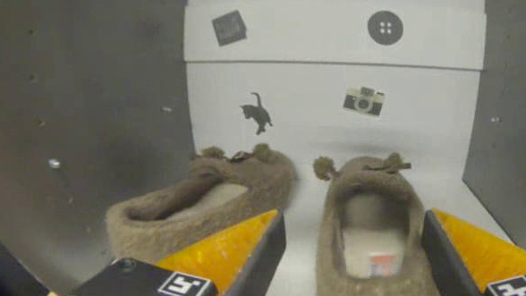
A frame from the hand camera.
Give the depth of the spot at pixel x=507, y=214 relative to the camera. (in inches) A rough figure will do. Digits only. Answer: 8
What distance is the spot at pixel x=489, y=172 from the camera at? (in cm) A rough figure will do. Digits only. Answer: 23
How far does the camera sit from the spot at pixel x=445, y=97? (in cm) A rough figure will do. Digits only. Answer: 27
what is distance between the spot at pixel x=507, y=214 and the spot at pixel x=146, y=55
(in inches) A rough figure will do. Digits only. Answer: 15
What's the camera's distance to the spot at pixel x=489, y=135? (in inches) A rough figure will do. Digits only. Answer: 9
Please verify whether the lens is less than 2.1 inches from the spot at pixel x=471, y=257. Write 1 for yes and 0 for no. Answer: 0
